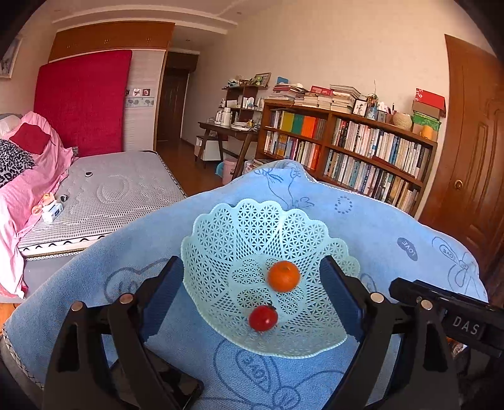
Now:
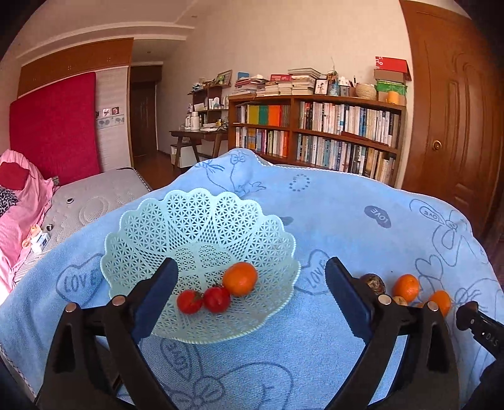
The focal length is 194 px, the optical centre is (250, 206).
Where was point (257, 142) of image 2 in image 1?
[286, 150]
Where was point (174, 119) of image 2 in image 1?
[203, 110]
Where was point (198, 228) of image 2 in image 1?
[265, 240]
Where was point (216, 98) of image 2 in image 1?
[251, 98]
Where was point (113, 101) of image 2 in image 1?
[145, 82]
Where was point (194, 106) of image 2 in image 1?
[227, 101]
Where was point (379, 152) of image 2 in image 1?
[404, 182]
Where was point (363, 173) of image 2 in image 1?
[386, 200]
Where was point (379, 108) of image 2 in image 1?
[412, 140]
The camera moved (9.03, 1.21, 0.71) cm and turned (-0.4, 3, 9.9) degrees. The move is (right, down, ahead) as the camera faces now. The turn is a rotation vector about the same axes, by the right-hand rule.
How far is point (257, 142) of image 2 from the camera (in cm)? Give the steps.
Match in image 1: (286, 150)
Lens distortion: small
Corrected for the turn = (286, 150) rotated by (0.4, -3, -9.9) degrees = (266, 144)
Disparity in x = 266 − 257 = 9 px, too small to triangulate
Depth by eye ≈ 178.4 cm
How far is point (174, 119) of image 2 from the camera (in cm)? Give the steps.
Match in image 1: (203, 110)
Lens distortion: too large to triangulate
Depth by eye ≈ 365.0 cm
